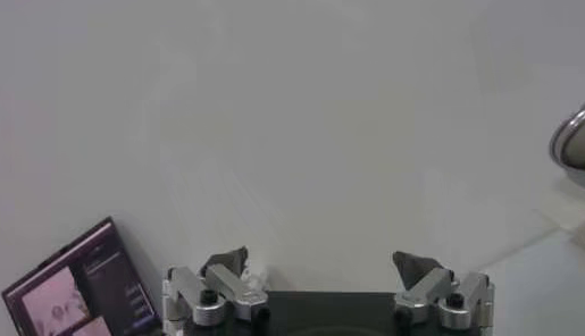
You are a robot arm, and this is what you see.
* **the small screen located at (84, 294) camera range:** 815 mm.
* **depth reading for the spot at (194, 221):** 762 mm.
* **the spot at (351, 177) depth (from camera):** 674 mm.
* **estimated depth of the spot at (243, 231):** 740 mm.
* **more distant of the spot at (144, 153) / the spot at (489, 226):** The spot at (144, 153).
* **the spot at (292, 2) distance from lens:** 639 mm.
* **distance camera to the spot at (450, 176):** 634 mm.
